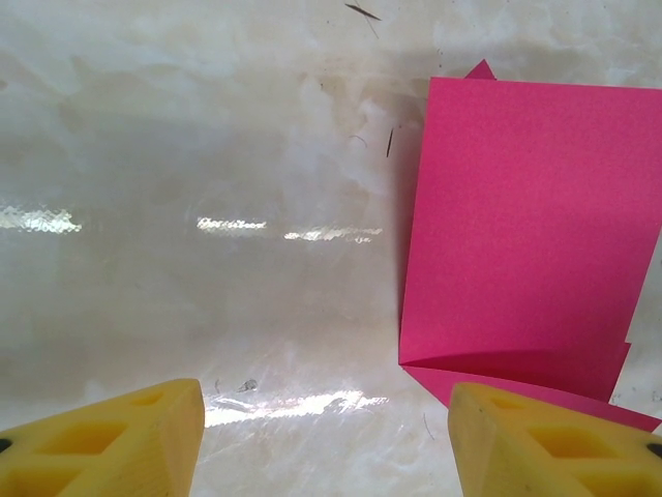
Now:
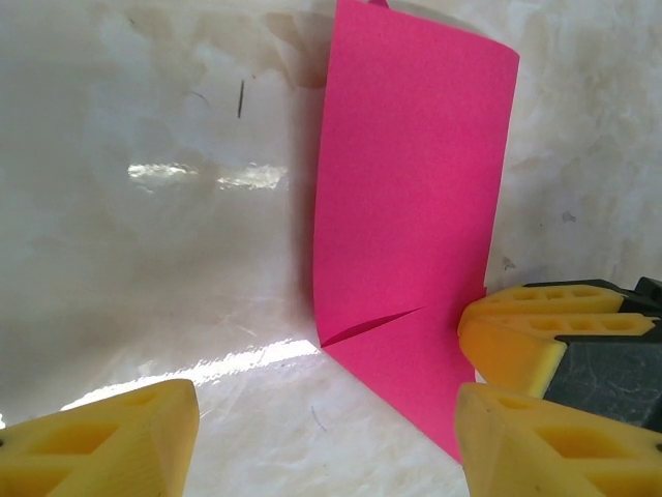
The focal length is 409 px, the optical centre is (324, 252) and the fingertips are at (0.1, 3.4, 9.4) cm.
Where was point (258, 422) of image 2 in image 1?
[378, 420]
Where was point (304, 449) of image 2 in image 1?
[414, 454]
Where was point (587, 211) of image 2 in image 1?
out of view
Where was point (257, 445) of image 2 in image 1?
[376, 441]
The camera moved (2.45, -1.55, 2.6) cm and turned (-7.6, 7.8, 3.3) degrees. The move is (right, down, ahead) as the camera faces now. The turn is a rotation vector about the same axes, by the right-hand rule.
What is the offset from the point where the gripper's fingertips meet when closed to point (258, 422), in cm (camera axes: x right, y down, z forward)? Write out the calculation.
Same point in image 1: (378, 420)
Lens distortion: small
Without the rotation = (378, 420) rotated by (7.6, -7.8, -3.3) degrees = (328, 357)
Disparity in x = 328 − 258 = 70 px
Pixels from centre = 328 − 324 = 4 px
Depth = (focal length × move right − pixels from centre × move ahead) / disparity = (409 × 2.45 − 4 × 2.6) / 70 = (1002.05 − 10.4) / 70 = 991.65 / 70 = 14.2 cm
Right of the camera = (x − centre x) × depth / focal length = (258 − 324) × 14.2 / 409 = -2.3 cm
Down from the camera = (y − centre y) × depth / focal length = (422 − 252) × 14.2 / 409 = 5.9 cm
Offset = (right, down, depth) − fingertips = (-2.3, 5.9, 14.2) − (0.1, 3.4, 9.4) = (-2.4, 2.5, 4.8) cm
Would closing now pinch that exact spot? no
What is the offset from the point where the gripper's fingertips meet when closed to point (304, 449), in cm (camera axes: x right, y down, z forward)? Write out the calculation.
Same point in image 1: (414, 454)
Lens distortion: small
Without the rotation = (414, 454) rotated by (7.6, -7.8, -3.3) degrees = (363, 383)
Disparity in y = 383 − 449 = -66 px
Pixels from centre = 383 − 252 = 131 px
Depth = (focal length × move down − pixels from centre × move ahead) / disparity = (409 × (-1.55) − 131 × 2.6) / (-66) = (-633.95 − 340.6) / (-66) = -974.55 / (-66) = 14.8 cm
Right of the camera = (x − centre x) × depth / focal length = (304 − 324) × 14.8 / 409 = -0.7 cm
Down from the camera = (y − centre y) × depth / focal length = (449 − 252) × 14.8 / 409 = 7.1 cm
Offset = (right, down, depth) − fingertips = (-0.7, 7.1, 14.8) − (0.1, 3.4, 9.4) = (-0.8, 3.7, 5.4) cm
Would closing now pinch that exact spot? no
